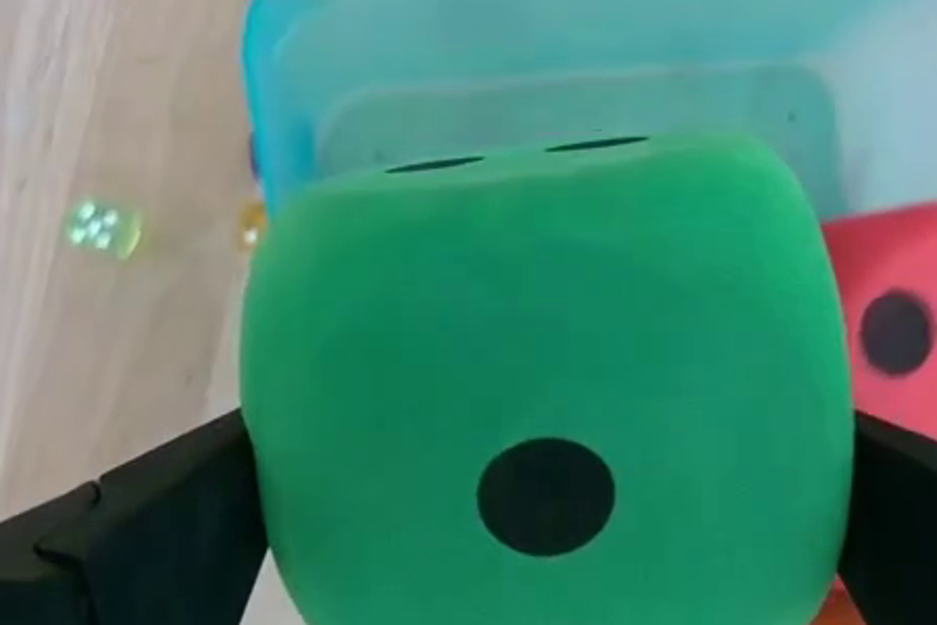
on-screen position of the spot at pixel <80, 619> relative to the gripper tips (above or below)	below
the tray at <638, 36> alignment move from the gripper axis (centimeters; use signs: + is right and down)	4, -6
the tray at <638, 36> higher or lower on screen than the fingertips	higher
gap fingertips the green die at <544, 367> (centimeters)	3
